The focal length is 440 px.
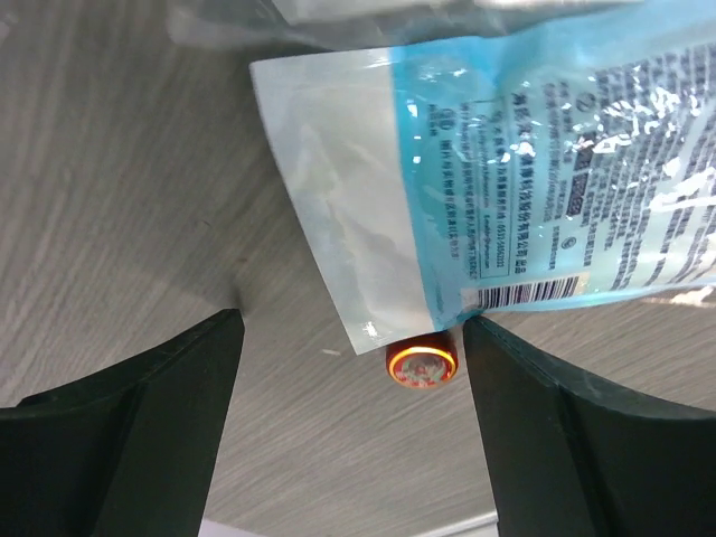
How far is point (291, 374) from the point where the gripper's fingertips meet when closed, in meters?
0.04

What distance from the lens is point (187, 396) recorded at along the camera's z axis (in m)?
0.10

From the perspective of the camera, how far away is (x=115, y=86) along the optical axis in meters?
0.10

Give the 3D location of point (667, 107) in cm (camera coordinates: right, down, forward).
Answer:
(6.0, -3.2, 8.4)

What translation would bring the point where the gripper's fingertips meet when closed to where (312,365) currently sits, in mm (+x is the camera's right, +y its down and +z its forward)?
(-16, 20, 23)

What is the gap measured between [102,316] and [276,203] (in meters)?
0.09

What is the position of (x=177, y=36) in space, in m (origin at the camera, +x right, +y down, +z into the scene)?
(-0.038, -0.050, 0.092)

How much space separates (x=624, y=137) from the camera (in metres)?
0.09

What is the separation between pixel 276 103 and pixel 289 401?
13.5 centimetres

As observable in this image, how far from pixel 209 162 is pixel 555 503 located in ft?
0.36

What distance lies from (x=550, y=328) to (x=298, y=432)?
0.417 feet

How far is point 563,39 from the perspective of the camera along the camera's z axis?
0.271 ft

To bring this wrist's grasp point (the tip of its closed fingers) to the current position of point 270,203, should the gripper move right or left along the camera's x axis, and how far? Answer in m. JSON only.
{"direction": "left", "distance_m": 0.022}

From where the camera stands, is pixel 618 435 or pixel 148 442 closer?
pixel 618 435

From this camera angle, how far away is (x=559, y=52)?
0.08 m

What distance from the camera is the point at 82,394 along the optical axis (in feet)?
0.25

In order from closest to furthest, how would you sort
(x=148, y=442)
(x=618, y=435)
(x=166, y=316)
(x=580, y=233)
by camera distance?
1. (x=618, y=435)
2. (x=148, y=442)
3. (x=580, y=233)
4. (x=166, y=316)

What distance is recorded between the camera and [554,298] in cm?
12.1

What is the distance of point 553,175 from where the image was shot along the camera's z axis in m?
0.09

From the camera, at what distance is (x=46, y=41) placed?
0.309ft

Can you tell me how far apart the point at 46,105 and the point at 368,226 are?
3.27 inches

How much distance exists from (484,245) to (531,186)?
1.9 cm

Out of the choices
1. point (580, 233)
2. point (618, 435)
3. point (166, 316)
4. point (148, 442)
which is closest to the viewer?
point (618, 435)

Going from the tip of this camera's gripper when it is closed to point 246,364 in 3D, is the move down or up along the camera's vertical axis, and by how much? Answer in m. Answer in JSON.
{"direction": "down", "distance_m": 0.020}

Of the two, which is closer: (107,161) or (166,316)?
(107,161)

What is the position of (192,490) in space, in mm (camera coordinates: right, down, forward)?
(-40, 54, 106)

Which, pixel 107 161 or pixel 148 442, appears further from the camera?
pixel 107 161
